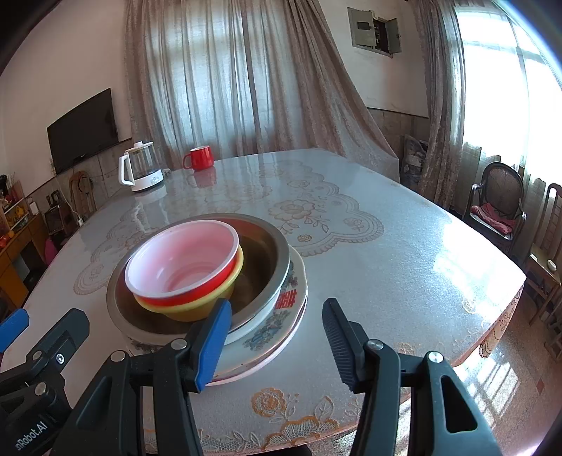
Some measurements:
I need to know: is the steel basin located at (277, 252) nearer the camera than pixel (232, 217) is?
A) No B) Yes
B
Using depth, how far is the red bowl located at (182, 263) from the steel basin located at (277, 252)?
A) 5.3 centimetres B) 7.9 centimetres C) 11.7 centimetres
C
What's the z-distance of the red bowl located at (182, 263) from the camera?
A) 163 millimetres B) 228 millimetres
B
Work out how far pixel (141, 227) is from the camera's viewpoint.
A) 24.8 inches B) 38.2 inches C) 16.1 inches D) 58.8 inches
C
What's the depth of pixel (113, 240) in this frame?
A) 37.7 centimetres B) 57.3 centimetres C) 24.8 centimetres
A
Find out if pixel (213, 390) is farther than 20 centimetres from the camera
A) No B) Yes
A
